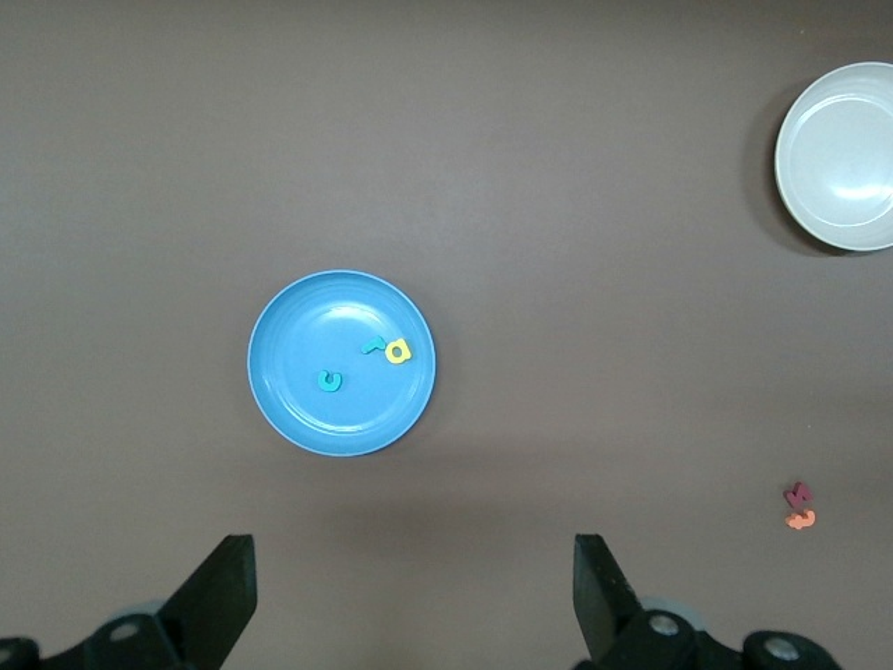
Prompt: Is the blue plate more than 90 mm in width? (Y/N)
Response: Y

